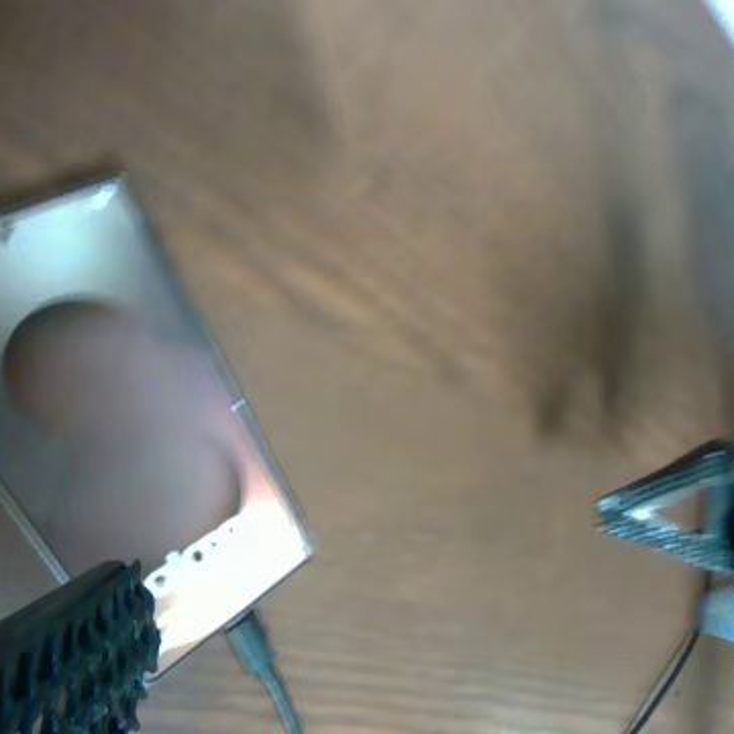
Question: how much distance between gripper fingers and the phone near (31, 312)
No need to be exact. Spell it out.
Answer: eighteen centimetres

